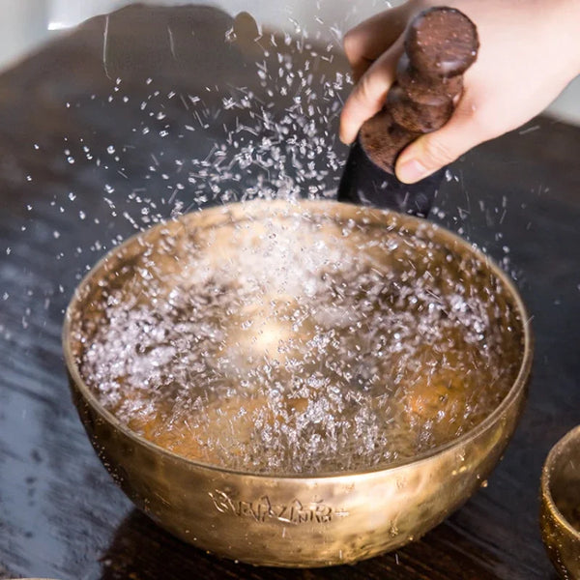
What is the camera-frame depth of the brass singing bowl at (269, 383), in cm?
56.4
